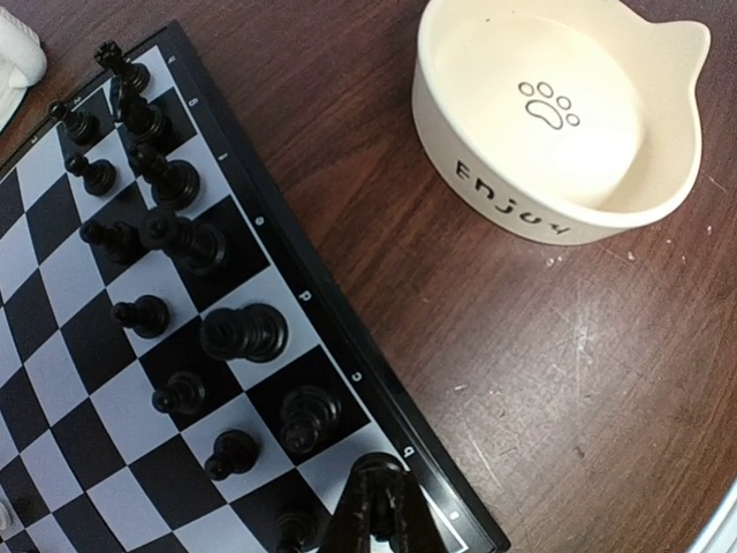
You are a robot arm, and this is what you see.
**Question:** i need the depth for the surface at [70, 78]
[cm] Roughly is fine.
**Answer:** 15 centimetres

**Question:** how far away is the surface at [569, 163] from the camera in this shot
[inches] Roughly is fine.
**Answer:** 6 inches

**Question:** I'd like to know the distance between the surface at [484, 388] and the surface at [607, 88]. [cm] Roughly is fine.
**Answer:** 15 centimetres

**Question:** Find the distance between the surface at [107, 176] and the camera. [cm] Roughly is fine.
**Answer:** 13 centimetres

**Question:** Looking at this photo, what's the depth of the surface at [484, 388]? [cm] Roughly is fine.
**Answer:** 14 centimetres

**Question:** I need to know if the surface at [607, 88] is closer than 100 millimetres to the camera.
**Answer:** no

